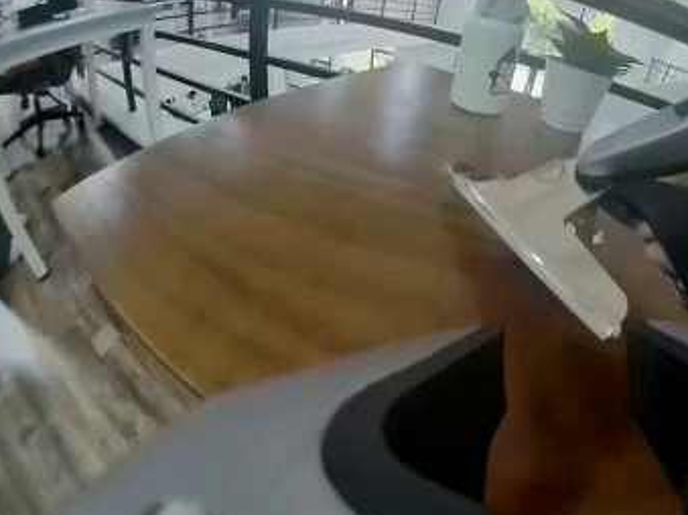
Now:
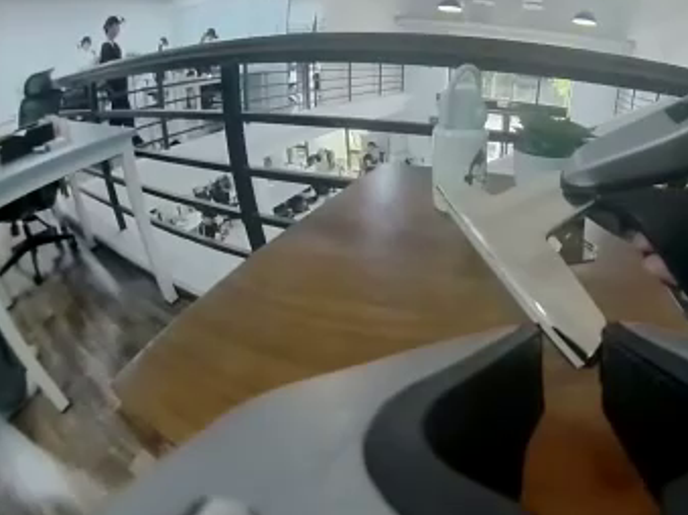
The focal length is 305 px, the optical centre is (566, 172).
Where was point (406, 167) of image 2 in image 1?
[430, 69]
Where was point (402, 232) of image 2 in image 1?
[412, 116]
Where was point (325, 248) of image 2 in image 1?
[325, 114]
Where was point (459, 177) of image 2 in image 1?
[484, 74]
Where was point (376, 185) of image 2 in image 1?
[395, 78]
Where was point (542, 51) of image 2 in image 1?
out of view
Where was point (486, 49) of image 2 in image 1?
out of view
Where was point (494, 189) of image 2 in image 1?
[517, 104]
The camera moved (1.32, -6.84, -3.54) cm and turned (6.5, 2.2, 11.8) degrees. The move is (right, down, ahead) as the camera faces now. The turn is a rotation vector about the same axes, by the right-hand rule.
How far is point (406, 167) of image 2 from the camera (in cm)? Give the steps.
Same point in image 1: (430, 69)
Lens distortion: too large to triangulate
Estimated depth ≈ 61.2 cm
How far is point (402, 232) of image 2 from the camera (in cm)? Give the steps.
Same point in image 1: (412, 116)
Lens distortion: too large to triangulate
Estimated depth ≈ 38.1 cm
